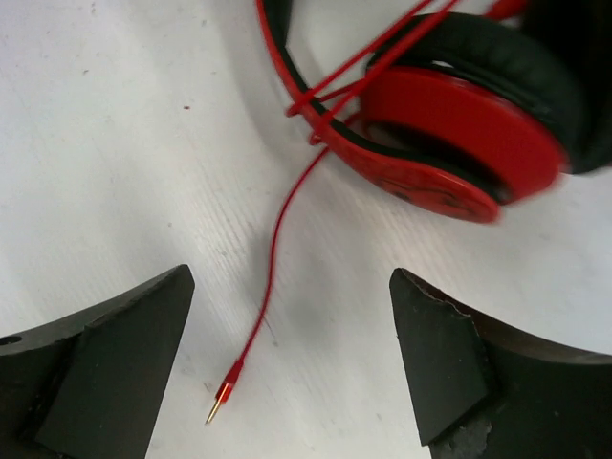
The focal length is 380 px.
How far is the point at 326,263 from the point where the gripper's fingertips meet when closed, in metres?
0.061

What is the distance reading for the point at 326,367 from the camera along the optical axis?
0.214 metres

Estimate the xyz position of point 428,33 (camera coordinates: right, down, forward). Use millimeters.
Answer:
(42, -68, 126)

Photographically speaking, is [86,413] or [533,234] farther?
[533,234]

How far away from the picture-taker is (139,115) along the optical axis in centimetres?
20.6

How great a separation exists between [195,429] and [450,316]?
188 mm

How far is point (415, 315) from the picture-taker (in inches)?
4.78

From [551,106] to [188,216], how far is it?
0.174m

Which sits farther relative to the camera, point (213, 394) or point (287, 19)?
point (213, 394)

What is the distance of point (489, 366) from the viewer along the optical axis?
0.075 metres

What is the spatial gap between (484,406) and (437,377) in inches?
1.00

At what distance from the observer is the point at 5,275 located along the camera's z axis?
8.63 inches

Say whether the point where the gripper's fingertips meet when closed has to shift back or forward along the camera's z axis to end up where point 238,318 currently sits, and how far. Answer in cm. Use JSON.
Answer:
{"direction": "forward", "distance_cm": 6.4}

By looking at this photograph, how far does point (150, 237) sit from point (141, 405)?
0.405 feet

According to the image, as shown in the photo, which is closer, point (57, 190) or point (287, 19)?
point (287, 19)

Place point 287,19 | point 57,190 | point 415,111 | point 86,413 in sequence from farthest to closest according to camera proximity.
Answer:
point 57,190
point 287,19
point 415,111
point 86,413

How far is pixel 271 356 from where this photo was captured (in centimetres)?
21.5

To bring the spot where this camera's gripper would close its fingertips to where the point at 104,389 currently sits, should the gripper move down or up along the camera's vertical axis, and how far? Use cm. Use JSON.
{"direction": "down", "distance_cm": 1.9}

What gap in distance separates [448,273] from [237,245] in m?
0.118

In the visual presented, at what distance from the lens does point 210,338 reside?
21.6 centimetres

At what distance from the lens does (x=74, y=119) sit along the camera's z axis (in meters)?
0.208

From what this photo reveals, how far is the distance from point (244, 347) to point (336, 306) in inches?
2.29

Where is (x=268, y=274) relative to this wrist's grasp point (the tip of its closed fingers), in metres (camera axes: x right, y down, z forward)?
(-0.015, 0.006, 0.061)

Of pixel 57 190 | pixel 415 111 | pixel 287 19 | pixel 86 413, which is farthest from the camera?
pixel 57 190

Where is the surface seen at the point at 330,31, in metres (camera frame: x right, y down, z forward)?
(0.013, -0.108, 0.197)

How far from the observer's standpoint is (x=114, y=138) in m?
0.208

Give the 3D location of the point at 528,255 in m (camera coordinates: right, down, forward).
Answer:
(0.121, 0.011, 0.202)
